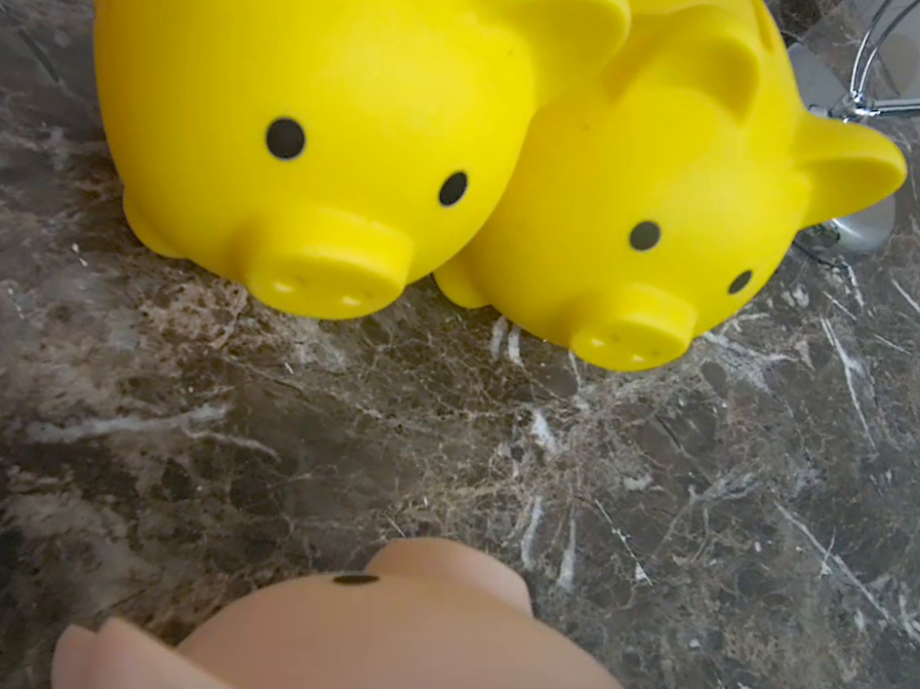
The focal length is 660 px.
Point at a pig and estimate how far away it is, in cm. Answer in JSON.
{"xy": [339, 38], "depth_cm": 11.3}
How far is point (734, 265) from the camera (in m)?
0.17
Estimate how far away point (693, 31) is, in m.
0.14
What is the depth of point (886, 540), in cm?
32.2
